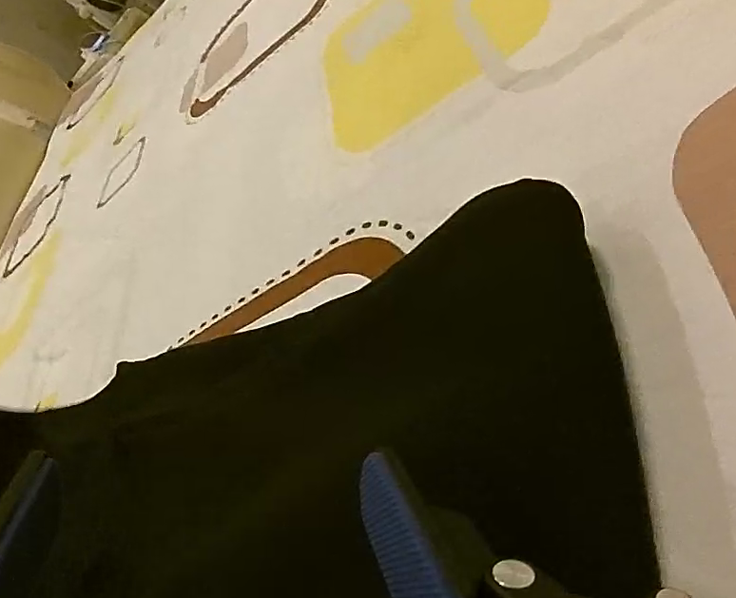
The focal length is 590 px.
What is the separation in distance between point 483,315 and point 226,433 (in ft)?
0.432

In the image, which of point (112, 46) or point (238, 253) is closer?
point (238, 253)

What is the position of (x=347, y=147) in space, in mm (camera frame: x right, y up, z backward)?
(-11, 99, -379)

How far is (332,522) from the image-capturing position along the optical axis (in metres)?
0.191

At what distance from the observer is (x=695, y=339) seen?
0.574 ft

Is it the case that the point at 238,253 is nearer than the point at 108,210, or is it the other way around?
the point at 238,253

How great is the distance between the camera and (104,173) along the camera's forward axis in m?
0.845

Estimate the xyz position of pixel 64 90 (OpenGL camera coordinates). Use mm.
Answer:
(-1012, 739, -1734)

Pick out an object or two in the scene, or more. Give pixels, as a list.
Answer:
- pants (356, 459)

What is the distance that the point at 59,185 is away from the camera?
3.549 ft

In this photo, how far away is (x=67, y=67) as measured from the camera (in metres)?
2.221

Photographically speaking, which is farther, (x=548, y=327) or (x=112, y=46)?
(x=112, y=46)

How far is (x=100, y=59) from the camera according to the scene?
1.757 m

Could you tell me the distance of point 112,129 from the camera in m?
0.979

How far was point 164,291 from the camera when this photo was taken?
466mm

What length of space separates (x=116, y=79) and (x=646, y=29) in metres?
1.366

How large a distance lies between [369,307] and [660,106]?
15.7 cm

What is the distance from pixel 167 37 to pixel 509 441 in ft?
3.865
